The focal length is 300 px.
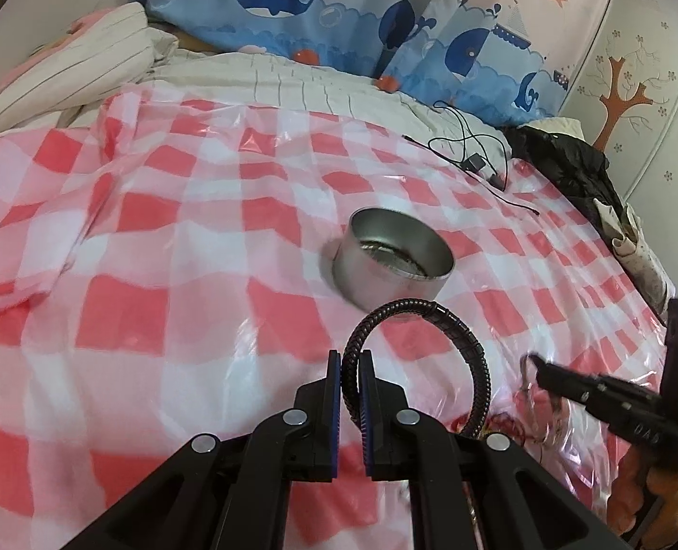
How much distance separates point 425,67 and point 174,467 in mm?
1021

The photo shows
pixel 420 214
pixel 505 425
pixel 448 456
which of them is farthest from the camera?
pixel 420 214

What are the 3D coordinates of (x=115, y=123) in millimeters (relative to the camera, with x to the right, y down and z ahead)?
(-257, -177, 232)

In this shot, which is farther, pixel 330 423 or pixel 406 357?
pixel 406 357

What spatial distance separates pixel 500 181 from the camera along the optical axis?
2.213 feet

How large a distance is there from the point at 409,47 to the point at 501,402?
937 millimetres

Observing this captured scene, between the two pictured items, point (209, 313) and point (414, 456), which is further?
point (209, 313)

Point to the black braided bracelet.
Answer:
[462, 342]

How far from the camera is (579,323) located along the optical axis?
28.8 centimetres

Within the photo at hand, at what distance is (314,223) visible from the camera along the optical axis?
288 mm

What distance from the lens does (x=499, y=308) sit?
0.896ft

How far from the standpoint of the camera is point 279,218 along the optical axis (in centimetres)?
25.6

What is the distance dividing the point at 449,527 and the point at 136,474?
13.7 cm

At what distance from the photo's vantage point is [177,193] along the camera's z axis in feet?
0.800

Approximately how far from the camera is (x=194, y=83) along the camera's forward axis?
491 mm

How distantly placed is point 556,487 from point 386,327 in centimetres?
19.1

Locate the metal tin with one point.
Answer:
[395,266]

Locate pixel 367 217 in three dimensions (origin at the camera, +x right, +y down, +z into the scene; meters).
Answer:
(0.027, -0.054, 0.271)

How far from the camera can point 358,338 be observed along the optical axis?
12.6 cm
